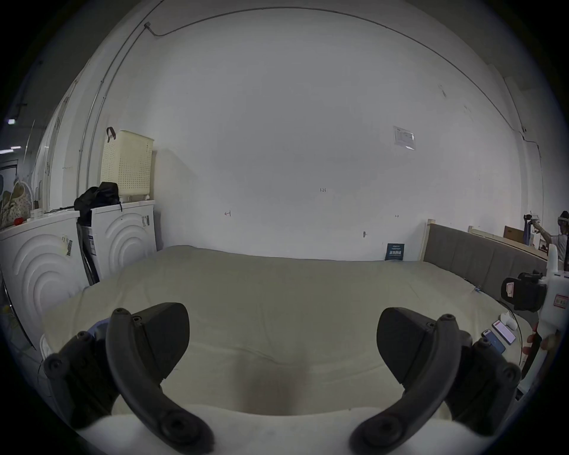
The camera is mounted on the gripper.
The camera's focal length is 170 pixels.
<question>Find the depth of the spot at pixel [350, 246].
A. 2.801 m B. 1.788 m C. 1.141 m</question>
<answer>C. 1.141 m</answer>
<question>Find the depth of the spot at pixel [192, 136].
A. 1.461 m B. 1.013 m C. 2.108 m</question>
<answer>B. 1.013 m</answer>
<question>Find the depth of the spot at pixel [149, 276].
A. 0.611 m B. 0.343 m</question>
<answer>A. 0.611 m</answer>
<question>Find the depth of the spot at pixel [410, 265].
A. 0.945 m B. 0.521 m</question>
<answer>A. 0.945 m</answer>
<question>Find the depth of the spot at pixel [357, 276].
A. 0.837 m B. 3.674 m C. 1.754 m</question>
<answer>A. 0.837 m</answer>
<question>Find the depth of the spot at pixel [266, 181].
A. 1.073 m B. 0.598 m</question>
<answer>A. 1.073 m</answer>
